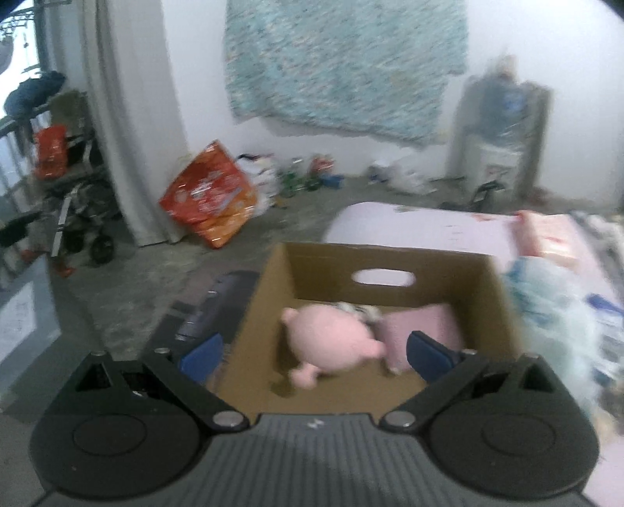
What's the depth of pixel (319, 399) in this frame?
13.4 in or so.
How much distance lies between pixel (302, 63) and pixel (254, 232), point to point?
approx 40.5 in
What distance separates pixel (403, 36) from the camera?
Close to 46.1 in.
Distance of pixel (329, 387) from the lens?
Depth: 13.8 in.
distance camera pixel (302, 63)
Pixel (302, 63) sits about 54.4 in away.
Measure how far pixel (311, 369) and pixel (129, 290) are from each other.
It's about 46.8 in.
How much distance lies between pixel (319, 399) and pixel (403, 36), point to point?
Around 67.7 in.
